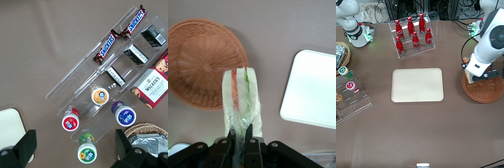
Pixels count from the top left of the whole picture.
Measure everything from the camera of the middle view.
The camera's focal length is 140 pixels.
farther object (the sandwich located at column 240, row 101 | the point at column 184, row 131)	point at column 184, row 131
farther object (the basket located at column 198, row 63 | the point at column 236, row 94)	basket located at column 198, row 63
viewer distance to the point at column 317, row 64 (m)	0.44
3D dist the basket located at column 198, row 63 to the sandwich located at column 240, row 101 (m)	0.39
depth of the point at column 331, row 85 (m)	0.46
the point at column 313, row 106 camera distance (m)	0.49
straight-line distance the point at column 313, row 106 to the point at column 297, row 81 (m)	0.12
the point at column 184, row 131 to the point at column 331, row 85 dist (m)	0.62
